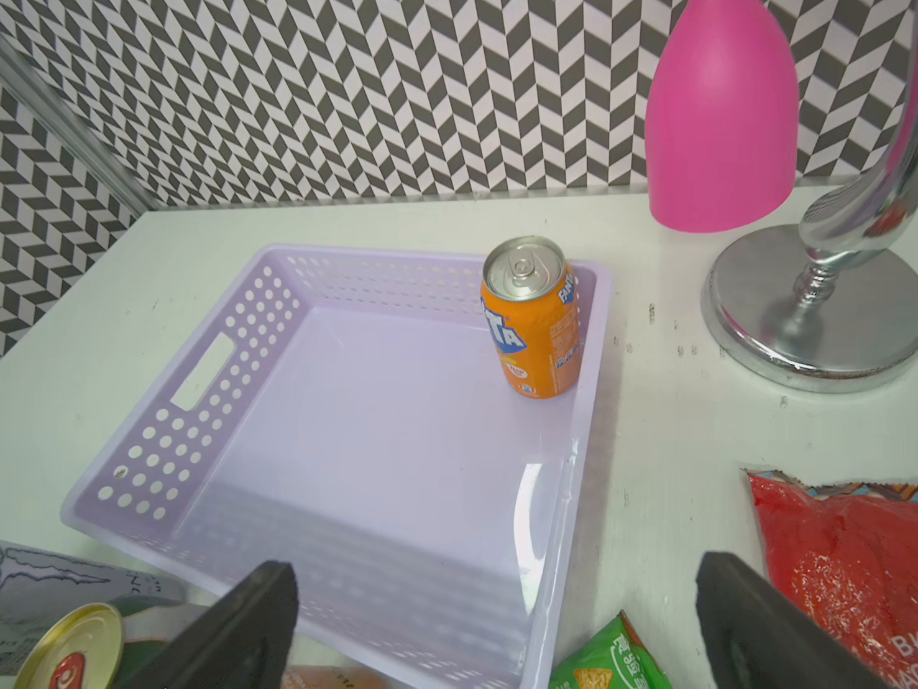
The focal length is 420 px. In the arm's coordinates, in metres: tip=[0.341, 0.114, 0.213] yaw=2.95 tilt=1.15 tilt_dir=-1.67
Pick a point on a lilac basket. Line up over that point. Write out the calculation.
Lilac basket: pixel (204, 382)
Where the gripper would land: (535, 633)
Offset right in the image ≈ -0.321 m
Offset up in the image ≈ 0.208 m
Image right, in the arm's axes = (cos(yaw), sin(yaw)) = (cos(2.95), sin(2.95)) = (-0.982, 0.190)
Image up, in the arm's axes = (-sin(yaw), cos(yaw)) = (-0.190, -0.982)
Move = offset right · image right + offset up · image up = -0.321 · (-0.982, 0.190) + 0.208 · (-0.190, -0.982) = (0.276, -0.265) m
New position = tip + move = (0.341, 0.114) + (0.276, -0.265) = (0.617, -0.151) m
Length of the move = √(0.276² + (-0.265)²) = 0.383 m
Lined up to begin with (within 0.02 m)? 0.383 ≥ 0.02, so no
